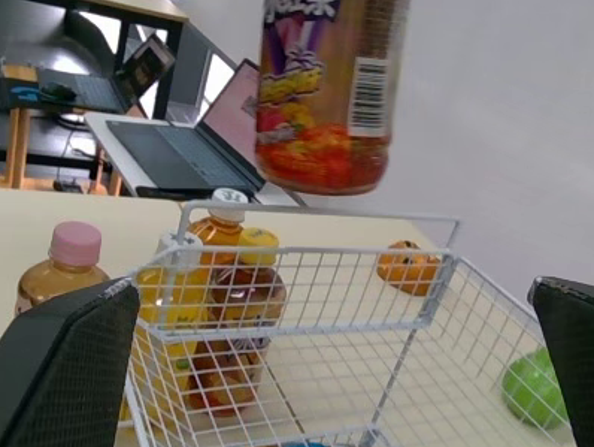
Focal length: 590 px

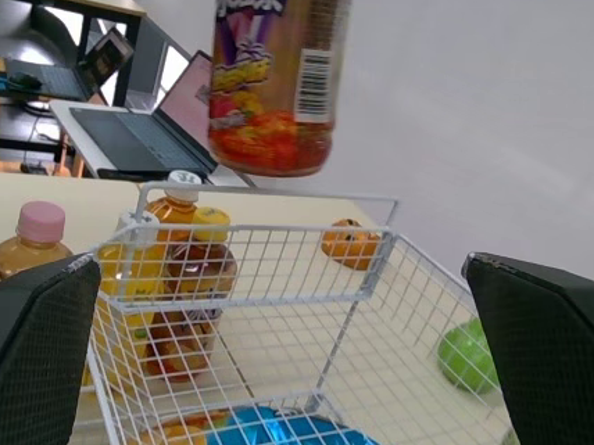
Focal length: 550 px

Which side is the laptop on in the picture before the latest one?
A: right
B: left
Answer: B
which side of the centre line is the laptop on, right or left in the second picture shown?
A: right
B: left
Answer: B
